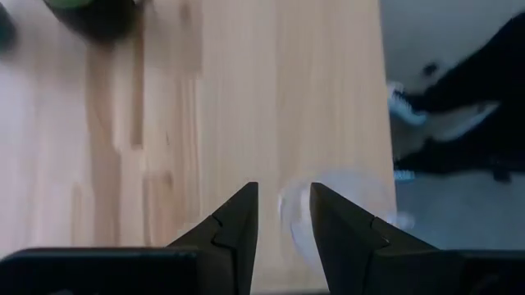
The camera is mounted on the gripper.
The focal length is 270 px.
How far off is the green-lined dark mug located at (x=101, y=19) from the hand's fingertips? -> 432 mm.
